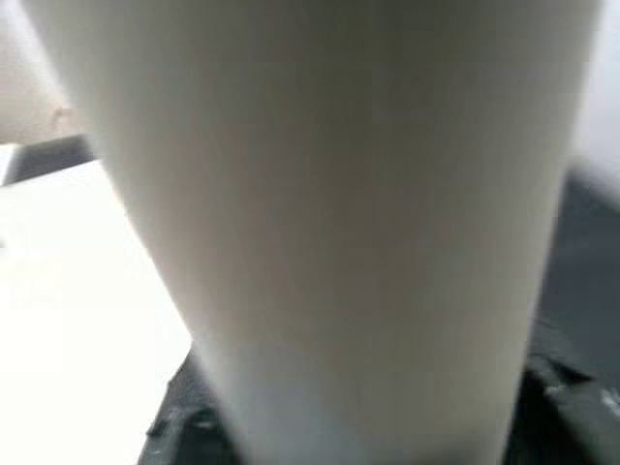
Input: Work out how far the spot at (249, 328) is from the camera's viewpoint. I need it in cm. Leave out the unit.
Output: 5.1
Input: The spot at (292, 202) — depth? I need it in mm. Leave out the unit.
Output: 43
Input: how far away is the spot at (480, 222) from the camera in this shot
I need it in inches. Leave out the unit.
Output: 1.8
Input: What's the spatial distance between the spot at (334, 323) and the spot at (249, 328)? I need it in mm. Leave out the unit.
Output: 11
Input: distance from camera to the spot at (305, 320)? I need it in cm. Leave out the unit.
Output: 4.9
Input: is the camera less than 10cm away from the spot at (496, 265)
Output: yep
